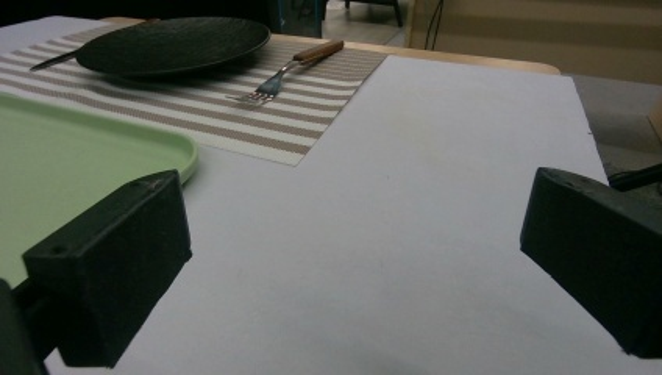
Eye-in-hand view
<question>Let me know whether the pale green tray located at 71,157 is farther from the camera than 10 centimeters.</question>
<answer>Yes.</answer>
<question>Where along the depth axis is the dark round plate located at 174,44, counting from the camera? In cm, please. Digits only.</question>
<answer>42.2</answer>
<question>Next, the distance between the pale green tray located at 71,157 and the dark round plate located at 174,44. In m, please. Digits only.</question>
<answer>0.242</answer>
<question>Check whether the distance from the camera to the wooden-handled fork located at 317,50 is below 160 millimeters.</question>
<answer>No.</answer>
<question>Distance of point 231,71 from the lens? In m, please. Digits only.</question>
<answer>0.371</answer>
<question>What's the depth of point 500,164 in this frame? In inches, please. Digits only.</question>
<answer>9.0</answer>
